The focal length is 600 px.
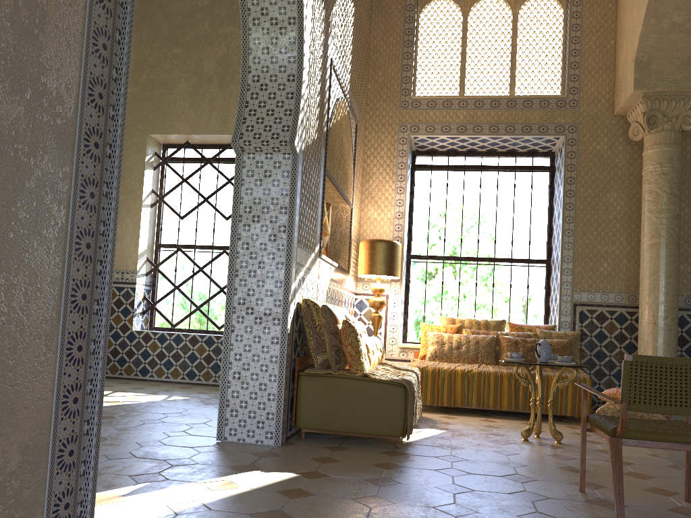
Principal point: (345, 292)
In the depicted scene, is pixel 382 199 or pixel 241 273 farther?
pixel 382 199

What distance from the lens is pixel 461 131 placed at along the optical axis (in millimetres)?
11144

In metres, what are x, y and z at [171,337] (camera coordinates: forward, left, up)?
(11.78, 3.43, -0.89)

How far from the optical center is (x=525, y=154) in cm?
1186

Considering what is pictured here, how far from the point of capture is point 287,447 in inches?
245

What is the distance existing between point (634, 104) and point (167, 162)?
29.9 feet

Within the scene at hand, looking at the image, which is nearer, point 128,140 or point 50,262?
point 50,262

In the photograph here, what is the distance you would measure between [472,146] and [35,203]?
10338 mm

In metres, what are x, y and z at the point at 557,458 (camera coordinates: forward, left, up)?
(6.42, -2.28, -1.79)

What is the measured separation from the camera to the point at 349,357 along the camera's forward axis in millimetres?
6679

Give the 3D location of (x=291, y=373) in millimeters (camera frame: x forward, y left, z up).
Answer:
(6661, 598, -911)

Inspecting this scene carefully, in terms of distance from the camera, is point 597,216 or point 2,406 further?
point 597,216

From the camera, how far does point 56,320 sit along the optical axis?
8.42ft

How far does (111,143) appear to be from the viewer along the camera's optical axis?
2.92 metres

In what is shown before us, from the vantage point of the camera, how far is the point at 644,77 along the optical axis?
9.62 metres

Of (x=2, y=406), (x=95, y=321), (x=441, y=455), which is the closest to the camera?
(x=2, y=406)

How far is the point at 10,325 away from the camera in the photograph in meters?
2.30

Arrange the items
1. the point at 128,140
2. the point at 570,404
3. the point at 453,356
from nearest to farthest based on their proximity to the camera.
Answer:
the point at 570,404 → the point at 453,356 → the point at 128,140

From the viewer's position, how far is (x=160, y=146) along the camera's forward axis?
12.7m

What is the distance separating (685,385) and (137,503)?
396cm

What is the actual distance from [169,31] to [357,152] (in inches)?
199

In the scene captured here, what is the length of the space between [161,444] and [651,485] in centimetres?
468

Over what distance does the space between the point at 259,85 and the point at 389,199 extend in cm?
512
